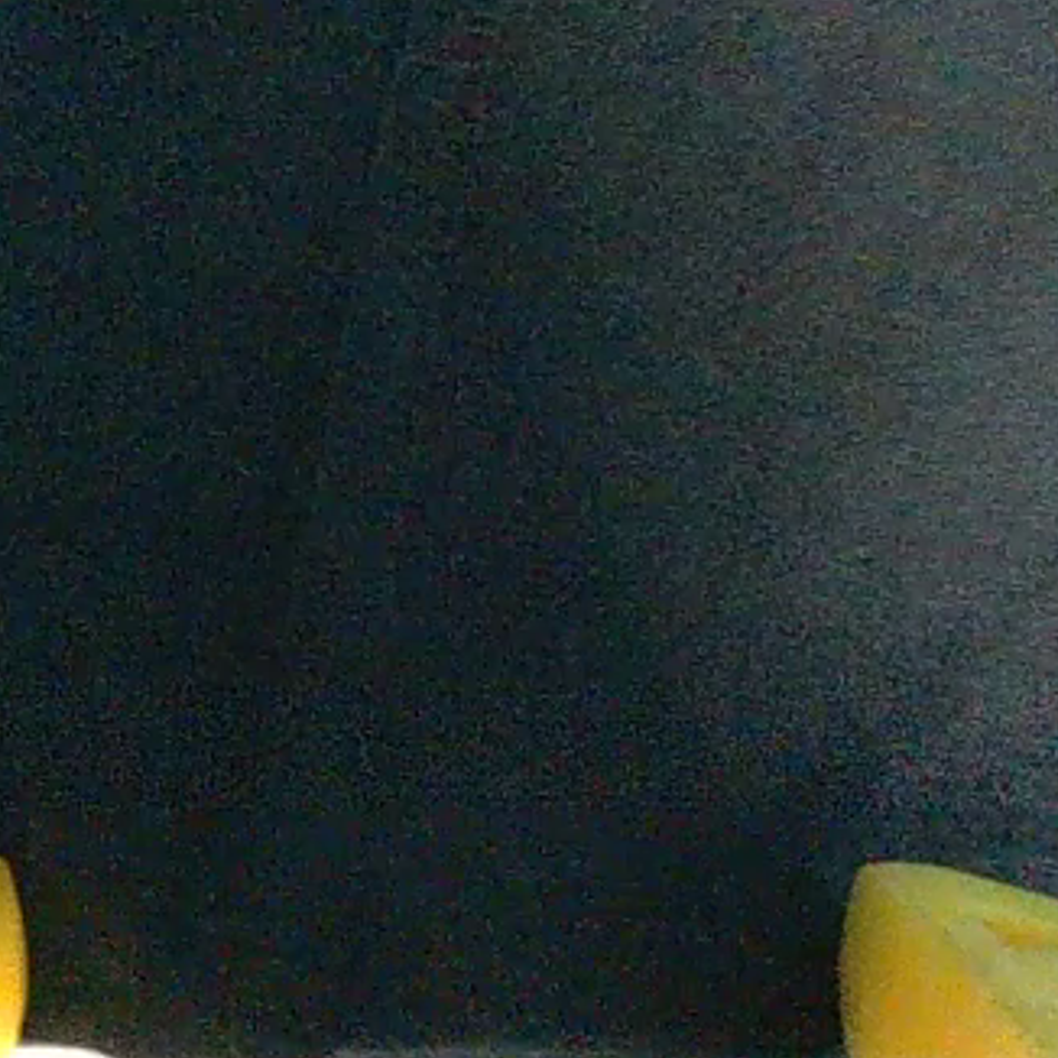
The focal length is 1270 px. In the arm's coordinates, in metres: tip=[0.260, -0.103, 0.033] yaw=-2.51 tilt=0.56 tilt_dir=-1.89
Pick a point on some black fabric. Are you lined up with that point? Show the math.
Black fabric: at (676, 326)
Where the gripper would land: (371, 866)
Gap right in the picture ≈ 0.028 m
Gap up in the picture ≈ 0.043 m
Picture right, in the arm's axes = (cos(yaw), sin(yaw)) = (cos(-2.51), sin(-2.51)) = (-0.807, -0.590)
Picture up, in the arm's axes = (-sin(yaw), cos(yaw)) = (0.590, -0.807)
Move = gap right * picture right + gap up * picture up = 0.028 * (-0.807, -0.590) + 0.043 * (0.590, -0.807) = (0.003, -0.051) m
Goal = tip + move = (0.260, -0.103) + (0.003, -0.051) = (0.263, -0.154) m
Length of the move = sqrt(0.003^2 + (-0.051)^2) = 0.051 m
Lined up (within 0.02 m)? 0.051 >= 0.02, so no
